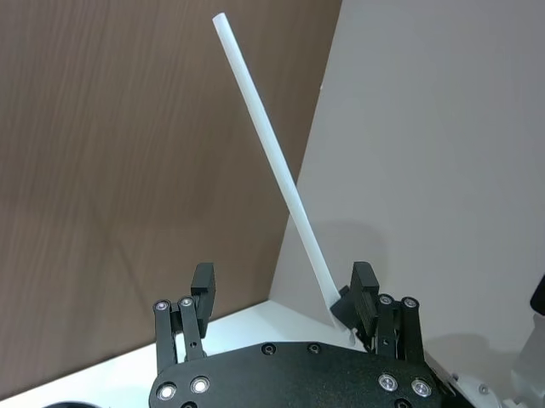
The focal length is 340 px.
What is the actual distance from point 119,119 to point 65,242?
0.156 m

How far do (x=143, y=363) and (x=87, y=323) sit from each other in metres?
0.114

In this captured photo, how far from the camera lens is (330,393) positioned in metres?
0.095

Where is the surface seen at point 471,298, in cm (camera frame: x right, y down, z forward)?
(39.3, 18.0, 65.9)

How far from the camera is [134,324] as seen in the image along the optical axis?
501mm

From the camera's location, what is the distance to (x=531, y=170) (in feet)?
1.991

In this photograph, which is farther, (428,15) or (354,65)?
(354,65)

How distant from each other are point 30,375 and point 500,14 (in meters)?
0.948

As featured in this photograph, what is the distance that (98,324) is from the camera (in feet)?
1.459

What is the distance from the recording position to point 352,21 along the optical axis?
808 millimetres

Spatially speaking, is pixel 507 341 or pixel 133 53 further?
pixel 507 341

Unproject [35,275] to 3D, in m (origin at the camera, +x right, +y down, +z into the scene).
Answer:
(-0.256, 0.073, 0.358)

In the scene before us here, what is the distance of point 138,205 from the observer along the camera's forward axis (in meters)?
0.455

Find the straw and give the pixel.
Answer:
[272, 162]

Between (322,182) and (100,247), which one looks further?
(322,182)

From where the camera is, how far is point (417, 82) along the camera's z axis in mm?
722

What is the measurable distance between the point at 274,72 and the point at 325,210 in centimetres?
34.7

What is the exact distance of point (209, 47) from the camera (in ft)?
1.631
